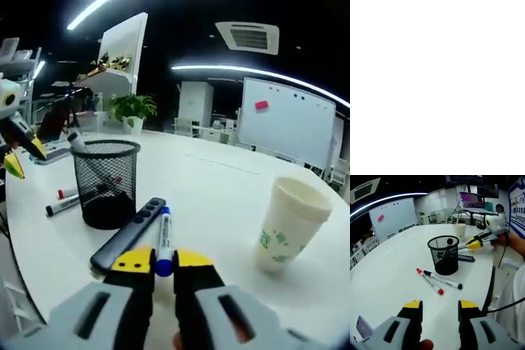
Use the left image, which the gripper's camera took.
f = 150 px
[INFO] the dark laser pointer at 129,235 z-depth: 15.7 cm
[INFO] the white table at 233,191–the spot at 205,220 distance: 14.0 cm
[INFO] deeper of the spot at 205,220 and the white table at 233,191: the white table at 233,191
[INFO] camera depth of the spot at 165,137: 102.4 cm
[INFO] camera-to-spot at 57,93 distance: 459.8 cm
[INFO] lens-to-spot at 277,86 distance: 91.6 cm
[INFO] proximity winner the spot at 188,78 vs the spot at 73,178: the spot at 73,178
